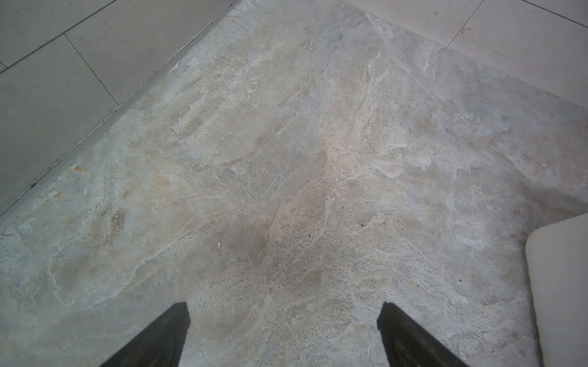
more distant: the spot at (448, 126) or the spot at (163, 298): spot at (448, 126)
more distant: the spot at (77, 319) or the spot at (483, 257): spot at (483, 257)
more distant: the spot at (510, 98) or the spot at (453, 196): spot at (510, 98)
